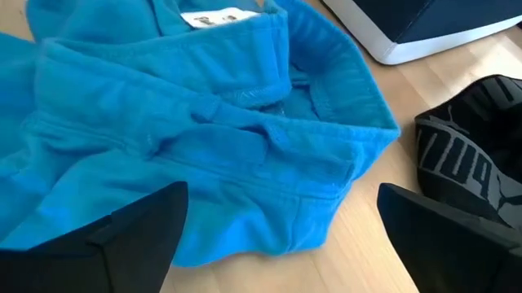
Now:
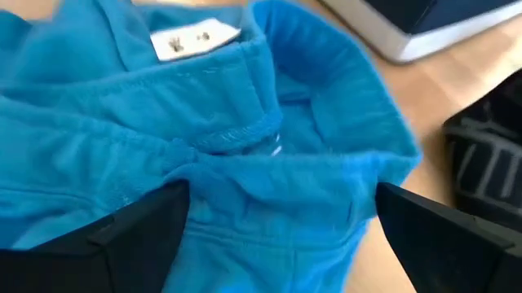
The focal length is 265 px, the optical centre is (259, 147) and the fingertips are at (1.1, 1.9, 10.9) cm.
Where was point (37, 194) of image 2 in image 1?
[82, 132]
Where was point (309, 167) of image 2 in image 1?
[321, 131]
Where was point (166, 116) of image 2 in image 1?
[198, 74]
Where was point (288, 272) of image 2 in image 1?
[292, 213]
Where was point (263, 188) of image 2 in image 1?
[282, 143]
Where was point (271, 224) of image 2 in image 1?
[283, 173]
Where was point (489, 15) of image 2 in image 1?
[461, 35]
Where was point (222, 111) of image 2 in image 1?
[247, 72]
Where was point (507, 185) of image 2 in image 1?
[457, 165]
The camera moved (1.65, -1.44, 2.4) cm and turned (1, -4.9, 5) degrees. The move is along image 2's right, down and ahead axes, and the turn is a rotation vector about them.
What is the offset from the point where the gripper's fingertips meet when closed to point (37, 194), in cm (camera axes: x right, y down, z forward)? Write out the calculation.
Match in image 1: (82, 132)
Lens distortion: small
With the camera's turn undone = (82, 132) rotated by (-1, 4.9, -5) degrees = (113, 151)
Disparity in x = 113 - 37 = 76 px
Pixels from centre = 113 - 259 = -146 px
Depth = (focal length * move right - pixels from centre * move ahead) / disparity = (265 * 1.65 - (-146) * 2.4) / 76 = (437.25 - (-350.4)) / 76 = 787.65 / 76 = 10.4 cm
Right of the camera ≈ -8.9 cm
Down from the camera ≈ 1.9 cm
Offset = (right, down, depth) - fingertips = (-8.9, 1.9, 10.4) - (1.1, 1.9, 10.9) = (-10.0, 0.0, -0.5) cm
Would closing now pinch that exact spot? no
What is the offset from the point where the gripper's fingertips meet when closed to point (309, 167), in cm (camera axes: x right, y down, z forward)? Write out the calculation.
Match in image 1: (321, 131)
Lens distortion: small
With the camera's turn undone = (321, 131) rotated by (-1, 4.9, -5) degrees = (344, 129)
Disparity in y = 129 - 167 = -38 px
Pixels from centre = 129 - 147 = -18 px
Depth = (focal length * move down - pixels from centre * move ahead) / disparity = (265 * (-1.44) - (-18) * 2.4) / (-38) = (-381.6 - (-43.2)) / (-38) = -338.4 / (-38) = 8.9 cm
Right of the camera = (x - centre x) * depth / focal length = (309 - 259) * 8.9 / 265 = 1.7 cm
Down from the camera = (y - centre y) * depth / focal length = (167 - 147) * 8.9 / 265 = 0.7 cm
Offset = (right, down, depth) - fingertips = (1.7, 0.7, 8.9) - (1.1, 1.9, 10.9) = (0.6, -1.2, -2.0) cm
Would closing now pinch that exact spot? maybe
